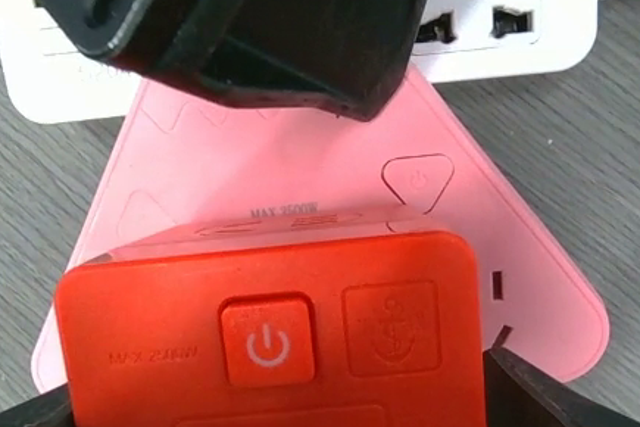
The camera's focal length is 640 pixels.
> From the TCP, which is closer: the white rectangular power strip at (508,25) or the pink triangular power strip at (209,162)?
the pink triangular power strip
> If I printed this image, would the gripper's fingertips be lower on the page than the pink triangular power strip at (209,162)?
yes
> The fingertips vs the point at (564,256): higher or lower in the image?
lower
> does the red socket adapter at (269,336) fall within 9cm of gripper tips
yes
